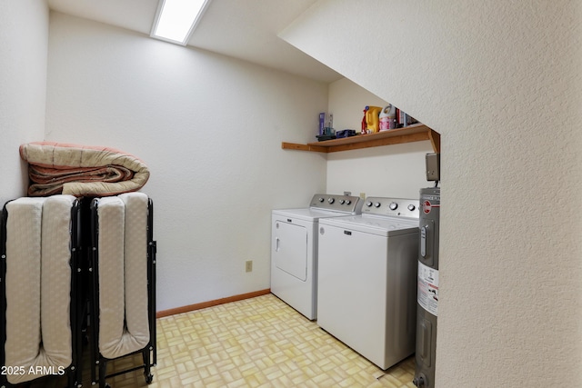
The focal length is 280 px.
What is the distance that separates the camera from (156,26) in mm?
2055

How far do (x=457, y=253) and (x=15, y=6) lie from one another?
2.24 metres

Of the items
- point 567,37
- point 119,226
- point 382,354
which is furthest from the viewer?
point 382,354

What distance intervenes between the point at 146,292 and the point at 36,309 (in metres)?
0.43

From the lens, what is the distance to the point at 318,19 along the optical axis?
1774 mm

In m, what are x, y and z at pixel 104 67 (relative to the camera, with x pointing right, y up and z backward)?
(-1.39, 0.94, -2.04)

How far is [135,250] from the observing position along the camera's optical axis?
139cm

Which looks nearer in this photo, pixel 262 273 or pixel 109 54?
pixel 109 54

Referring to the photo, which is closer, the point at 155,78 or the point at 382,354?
the point at 382,354

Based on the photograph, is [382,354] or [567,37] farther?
[382,354]

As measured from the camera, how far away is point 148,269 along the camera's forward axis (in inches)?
57.7

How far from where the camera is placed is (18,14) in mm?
1315

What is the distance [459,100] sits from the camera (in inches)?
42.7

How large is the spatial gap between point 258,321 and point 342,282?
32.4 inches

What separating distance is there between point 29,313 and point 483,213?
190 cm

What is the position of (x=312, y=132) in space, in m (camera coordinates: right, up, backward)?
(0.24, 0.70, -3.09)

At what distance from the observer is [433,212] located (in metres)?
1.45

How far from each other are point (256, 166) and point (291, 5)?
1.36 metres

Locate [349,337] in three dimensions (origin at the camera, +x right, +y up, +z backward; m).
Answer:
(0.40, -0.98, -1.88)

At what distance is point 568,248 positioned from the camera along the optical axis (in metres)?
0.84

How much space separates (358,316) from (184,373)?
1113mm

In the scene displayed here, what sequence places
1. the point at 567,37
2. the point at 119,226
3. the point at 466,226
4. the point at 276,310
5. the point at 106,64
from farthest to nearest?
the point at 276,310
the point at 106,64
the point at 119,226
the point at 466,226
the point at 567,37

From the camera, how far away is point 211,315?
234 cm
